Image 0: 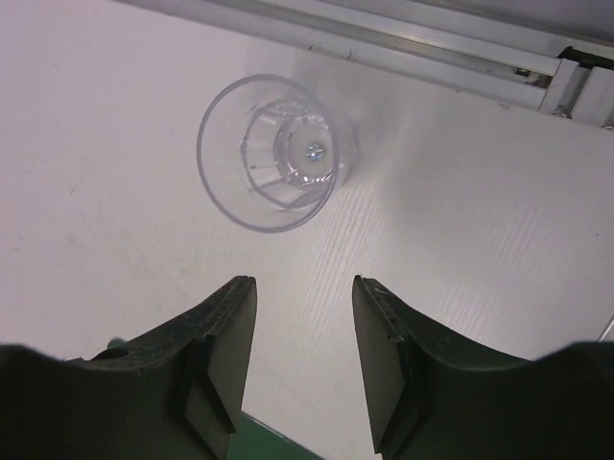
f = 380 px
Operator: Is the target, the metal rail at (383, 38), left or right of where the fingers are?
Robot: right
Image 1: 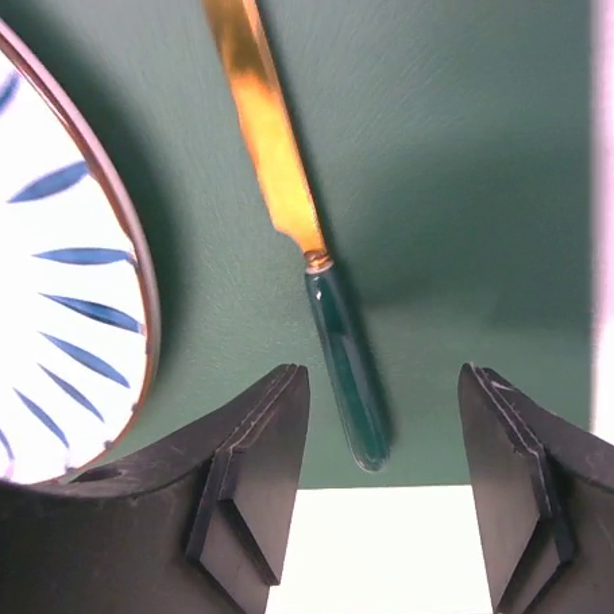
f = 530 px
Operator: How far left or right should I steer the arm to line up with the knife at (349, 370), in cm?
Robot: left: 0.9 cm
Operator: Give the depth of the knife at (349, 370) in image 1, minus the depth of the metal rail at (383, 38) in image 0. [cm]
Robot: -8.4 cm
